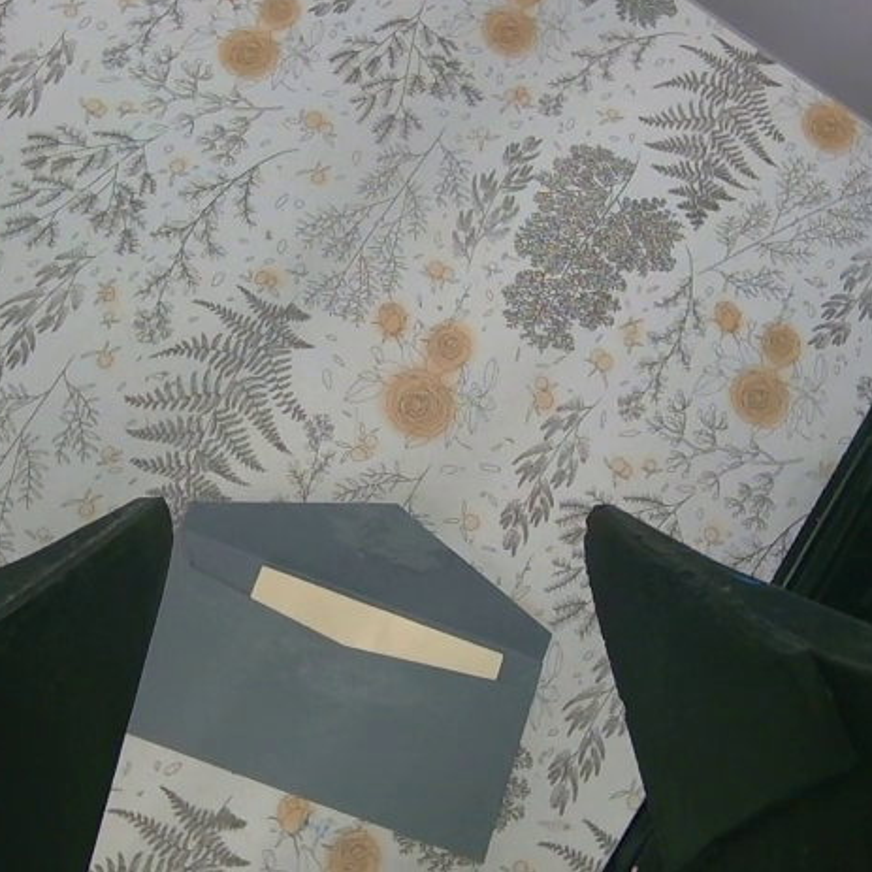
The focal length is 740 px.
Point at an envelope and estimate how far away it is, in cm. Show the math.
Location: (336, 662)
Edge pixels: (297, 793), (393, 506)
Size in pixels = √((393 − 297)² + (793 − 506)²) = 303 px
Physical size ≈ 16.2 cm
Depth = focal length × physical size ÷ size in pixels = 740 × 16.2 ÷ 303 = 39.6 cm
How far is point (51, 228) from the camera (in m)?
0.45
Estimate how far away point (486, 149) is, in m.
0.49
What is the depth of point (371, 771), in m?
0.40
